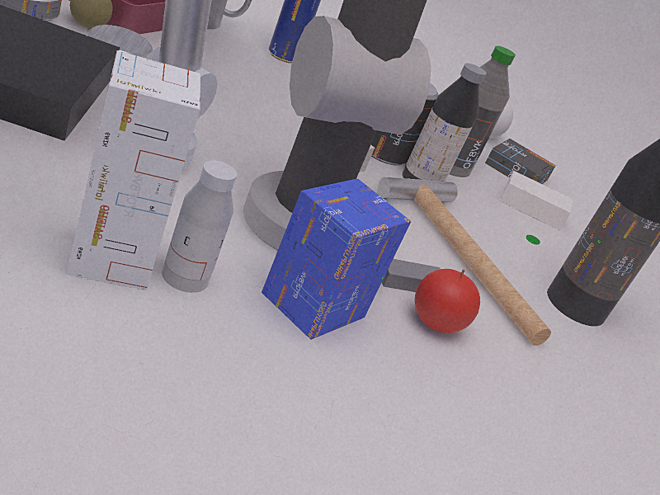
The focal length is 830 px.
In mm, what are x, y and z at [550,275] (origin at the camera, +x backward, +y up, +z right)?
(-1041, -36, 277)

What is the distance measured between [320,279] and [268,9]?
34.63 inches

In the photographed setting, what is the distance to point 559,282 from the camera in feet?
3.208

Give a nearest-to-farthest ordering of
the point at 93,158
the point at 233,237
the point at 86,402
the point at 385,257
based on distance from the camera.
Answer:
1. the point at 86,402
2. the point at 93,158
3. the point at 385,257
4. the point at 233,237

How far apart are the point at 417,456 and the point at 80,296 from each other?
31.7 centimetres

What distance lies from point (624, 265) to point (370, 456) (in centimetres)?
41.5

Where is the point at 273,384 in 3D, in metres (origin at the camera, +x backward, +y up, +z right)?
(-0.705, -0.116, -0.048)

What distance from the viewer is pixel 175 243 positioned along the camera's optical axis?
2.445 ft

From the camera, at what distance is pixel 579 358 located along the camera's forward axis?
90.8 centimetres

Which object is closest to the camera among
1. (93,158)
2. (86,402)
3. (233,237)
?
(86,402)

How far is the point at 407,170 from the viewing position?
1114 millimetres

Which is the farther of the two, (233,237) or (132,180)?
(233,237)

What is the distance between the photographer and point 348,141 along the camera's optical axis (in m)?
0.825

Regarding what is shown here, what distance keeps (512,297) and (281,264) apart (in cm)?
28.8

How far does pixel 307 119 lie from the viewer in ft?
2.749

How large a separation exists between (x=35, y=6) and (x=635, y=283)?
0.879m

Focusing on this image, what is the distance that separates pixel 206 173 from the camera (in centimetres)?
70.9

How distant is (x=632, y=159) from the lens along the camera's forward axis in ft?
2.969

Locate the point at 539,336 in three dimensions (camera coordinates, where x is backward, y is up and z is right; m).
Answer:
(-0.887, -0.095, 0.225)

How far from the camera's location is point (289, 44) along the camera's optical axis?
1.291 metres

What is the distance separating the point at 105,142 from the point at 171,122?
0.180 ft

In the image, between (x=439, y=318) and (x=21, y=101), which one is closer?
(x=439, y=318)
